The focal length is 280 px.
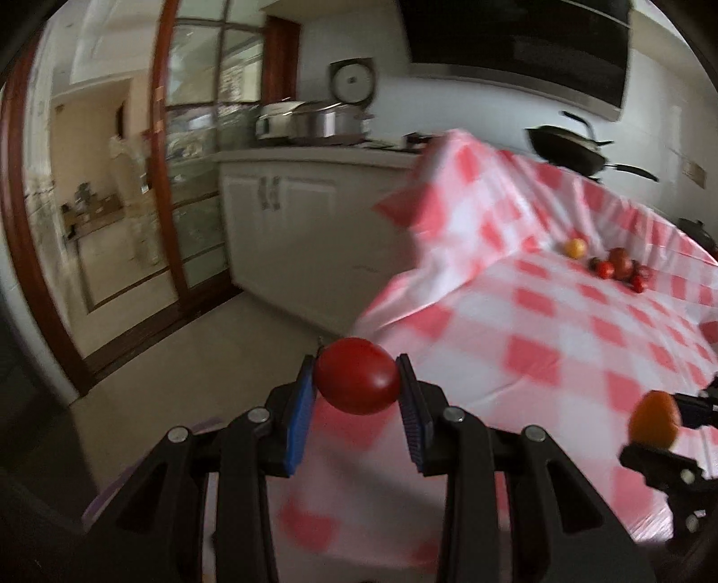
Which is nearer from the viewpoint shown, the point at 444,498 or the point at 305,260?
the point at 444,498

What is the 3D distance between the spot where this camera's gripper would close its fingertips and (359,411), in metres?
0.027

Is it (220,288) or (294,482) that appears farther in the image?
(220,288)

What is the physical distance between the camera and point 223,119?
1.114 metres

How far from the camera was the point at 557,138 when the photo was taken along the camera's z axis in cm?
54.4

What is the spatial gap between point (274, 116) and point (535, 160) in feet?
3.596

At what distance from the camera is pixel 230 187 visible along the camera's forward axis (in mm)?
1063

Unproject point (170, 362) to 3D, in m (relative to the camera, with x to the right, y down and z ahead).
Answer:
(-0.837, 0.298, 0.993)

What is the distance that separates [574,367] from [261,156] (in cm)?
104.1

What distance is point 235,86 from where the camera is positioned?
107.0 cm

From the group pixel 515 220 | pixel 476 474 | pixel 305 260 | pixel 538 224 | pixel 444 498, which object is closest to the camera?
pixel 476 474

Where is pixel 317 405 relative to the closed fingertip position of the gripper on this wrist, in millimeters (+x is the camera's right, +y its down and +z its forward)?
(-25, 32, 27)

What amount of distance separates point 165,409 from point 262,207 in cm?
88.3

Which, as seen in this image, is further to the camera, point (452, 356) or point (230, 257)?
point (230, 257)

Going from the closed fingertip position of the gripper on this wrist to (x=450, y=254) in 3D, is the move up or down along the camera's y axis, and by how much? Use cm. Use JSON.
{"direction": "up", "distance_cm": 7.5}

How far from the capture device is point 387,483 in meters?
0.119

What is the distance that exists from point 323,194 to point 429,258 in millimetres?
666

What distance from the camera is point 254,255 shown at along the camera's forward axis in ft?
3.838

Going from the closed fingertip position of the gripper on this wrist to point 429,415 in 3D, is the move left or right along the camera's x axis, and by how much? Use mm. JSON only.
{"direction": "right", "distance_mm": 22}

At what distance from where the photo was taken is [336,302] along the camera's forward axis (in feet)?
3.306

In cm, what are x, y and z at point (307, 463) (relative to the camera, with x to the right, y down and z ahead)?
(-2.8, 9.2, 12.9)

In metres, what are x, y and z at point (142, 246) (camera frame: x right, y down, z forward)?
(-1.669, -0.378, 1.624)

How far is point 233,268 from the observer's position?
4.372 ft

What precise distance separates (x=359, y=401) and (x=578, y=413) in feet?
0.589

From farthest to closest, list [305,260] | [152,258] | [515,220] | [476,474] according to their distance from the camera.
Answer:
[152,258], [305,260], [515,220], [476,474]

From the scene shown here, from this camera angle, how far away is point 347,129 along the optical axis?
0.950 metres

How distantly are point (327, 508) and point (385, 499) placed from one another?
0.030 meters
